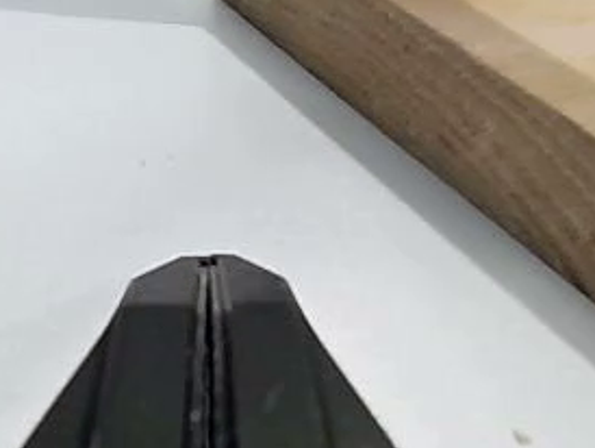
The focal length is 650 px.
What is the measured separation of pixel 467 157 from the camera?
140 mm

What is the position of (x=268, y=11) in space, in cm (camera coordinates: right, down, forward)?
(-0.8, -5.4, 17.3)

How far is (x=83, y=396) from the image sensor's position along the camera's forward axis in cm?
6.4

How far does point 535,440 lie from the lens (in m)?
0.105

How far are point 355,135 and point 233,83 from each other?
0.102 feet

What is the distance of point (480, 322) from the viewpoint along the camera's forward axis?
0.391 ft

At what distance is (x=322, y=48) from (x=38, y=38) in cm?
6.8

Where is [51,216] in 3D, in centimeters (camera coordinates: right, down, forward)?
(-4.4, -0.2, 11.4)

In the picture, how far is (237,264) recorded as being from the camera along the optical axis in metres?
0.088

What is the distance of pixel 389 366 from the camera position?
0.107 meters

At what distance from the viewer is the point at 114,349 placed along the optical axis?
0.227 feet

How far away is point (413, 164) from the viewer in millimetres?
149

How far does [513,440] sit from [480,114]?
0.207 feet

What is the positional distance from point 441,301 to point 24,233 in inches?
2.94

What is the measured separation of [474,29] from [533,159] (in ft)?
0.101

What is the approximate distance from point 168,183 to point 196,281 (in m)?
0.047

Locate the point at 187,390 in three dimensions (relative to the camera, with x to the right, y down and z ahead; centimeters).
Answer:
(-1.1, 1.7, 6.6)

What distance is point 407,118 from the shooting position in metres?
0.149
